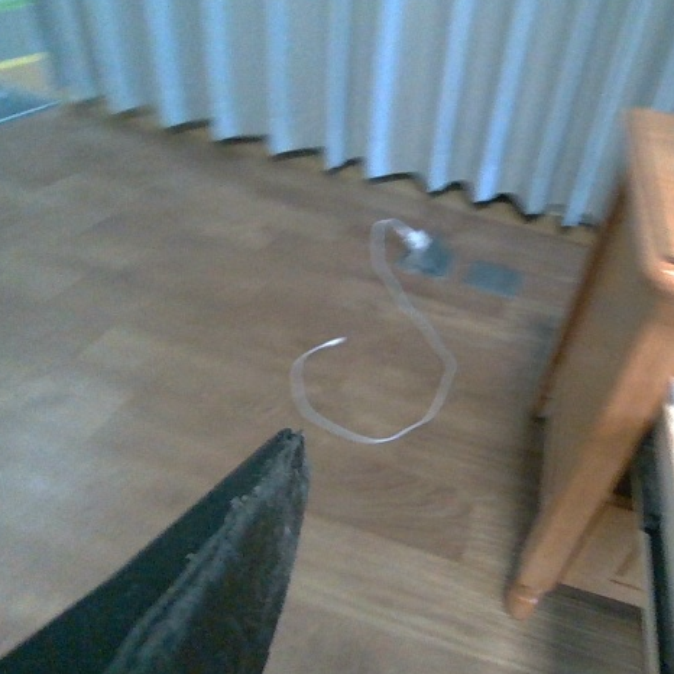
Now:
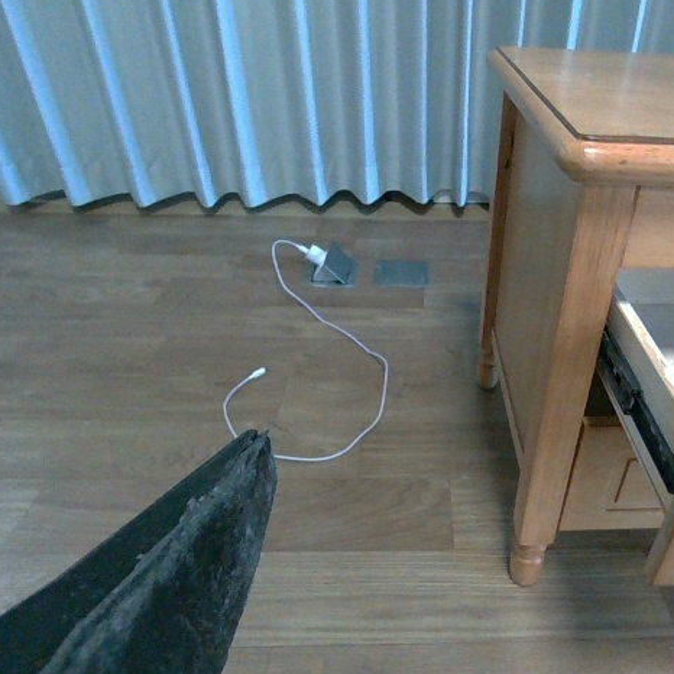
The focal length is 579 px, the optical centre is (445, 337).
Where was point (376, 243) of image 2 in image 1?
[476, 242]
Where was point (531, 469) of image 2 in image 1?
[548, 522]
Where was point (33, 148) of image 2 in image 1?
[197, 79]
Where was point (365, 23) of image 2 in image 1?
[522, 30]
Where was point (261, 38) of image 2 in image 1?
[421, 23]
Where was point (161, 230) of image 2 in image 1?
[285, 179]
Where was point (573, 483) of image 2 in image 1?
[583, 547]
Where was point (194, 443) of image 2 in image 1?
[263, 391]
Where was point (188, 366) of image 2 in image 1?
[276, 318]
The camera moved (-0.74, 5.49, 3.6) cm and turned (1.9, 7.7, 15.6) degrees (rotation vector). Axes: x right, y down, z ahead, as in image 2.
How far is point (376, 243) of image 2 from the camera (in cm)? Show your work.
In image 1: (476, 242)
Lens distortion: small
With the camera's turn undone = (476, 242) rotated by (-1.9, -7.7, -15.6) degrees = (375, 267)
Shift in y = 267 − 243 = 24 px
Pixels from centre = 267 − 337 = -70 px
Depth = (focal length × move down − pixels from centre × move ahead) / shift = (579 × 5.49 − (-70) × 3.6) / 24 = (3178.71 − (-252)) / 24 = 3430.71 / 24 = 142.9 cm
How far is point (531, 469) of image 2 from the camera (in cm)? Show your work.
In image 1: (548, 522)
Lens distortion: small
With the camera's turn undone = (548, 522) rotated by (-1.9, -7.7, -15.6) degrees = (519, 515)
Shift in y = 515 − 469 = 46 px
Pixels from centre = 515 − 337 = 178 px
Depth = (focal length × move down − pixels from centre × move ahead) / shift = (579 × 5.49 − 178 × 3.6) / 46 = (3178.71 − 640.8) / 46 = 2537.91 / 46 = 55.2 cm
